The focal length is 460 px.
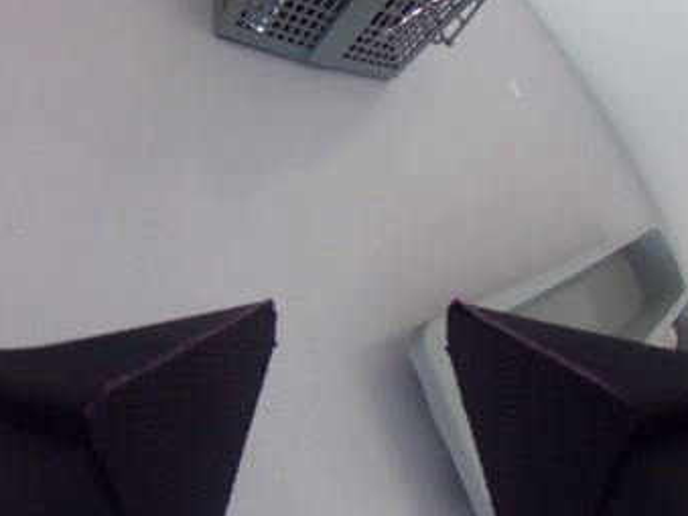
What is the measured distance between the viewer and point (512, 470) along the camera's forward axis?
0.081 metres

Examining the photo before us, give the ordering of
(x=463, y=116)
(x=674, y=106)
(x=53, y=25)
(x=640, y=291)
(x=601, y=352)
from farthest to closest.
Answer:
(x=674, y=106) → (x=640, y=291) → (x=463, y=116) → (x=53, y=25) → (x=601, y=352)

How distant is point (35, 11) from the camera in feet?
0.617

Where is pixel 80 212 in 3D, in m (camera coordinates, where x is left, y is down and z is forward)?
(0.114, -0.016, 0.175)

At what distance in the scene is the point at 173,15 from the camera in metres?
0.241

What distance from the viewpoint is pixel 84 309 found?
163 millimetres

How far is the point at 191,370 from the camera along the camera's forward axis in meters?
0.077

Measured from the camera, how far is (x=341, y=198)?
0.258 meters

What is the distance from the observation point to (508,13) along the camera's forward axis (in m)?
0.576

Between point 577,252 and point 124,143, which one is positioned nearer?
point 124,143

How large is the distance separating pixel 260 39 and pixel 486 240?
0.203 metres

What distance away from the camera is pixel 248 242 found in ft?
0.710

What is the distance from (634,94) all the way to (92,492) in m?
0.762

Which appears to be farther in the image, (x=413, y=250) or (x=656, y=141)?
(x=656, y=141)

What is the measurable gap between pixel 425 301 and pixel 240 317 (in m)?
0.177

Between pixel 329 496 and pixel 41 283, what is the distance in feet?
0.489

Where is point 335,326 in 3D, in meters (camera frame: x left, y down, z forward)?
(0.004, 0.033, 0.224)

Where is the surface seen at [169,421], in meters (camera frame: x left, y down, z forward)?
(0.029, 0.028, 0.070)

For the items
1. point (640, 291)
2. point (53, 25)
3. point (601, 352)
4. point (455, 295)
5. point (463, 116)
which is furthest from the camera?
point (640, 291)

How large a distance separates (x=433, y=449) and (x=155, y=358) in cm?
19.3

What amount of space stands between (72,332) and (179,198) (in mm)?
81

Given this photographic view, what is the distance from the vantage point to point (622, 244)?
32.2 cm

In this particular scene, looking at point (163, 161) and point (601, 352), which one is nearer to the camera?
point (601, 352)
